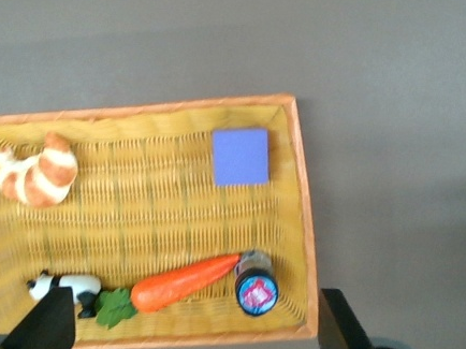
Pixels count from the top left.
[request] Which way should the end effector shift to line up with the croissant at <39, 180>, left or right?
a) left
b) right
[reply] a
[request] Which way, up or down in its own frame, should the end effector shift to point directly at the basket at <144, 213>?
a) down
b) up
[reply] a
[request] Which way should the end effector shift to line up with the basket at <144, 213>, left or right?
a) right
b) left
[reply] b
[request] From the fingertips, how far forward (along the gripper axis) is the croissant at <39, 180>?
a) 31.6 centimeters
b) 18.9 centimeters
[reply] a
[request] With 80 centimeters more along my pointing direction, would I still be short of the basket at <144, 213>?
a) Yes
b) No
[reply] b
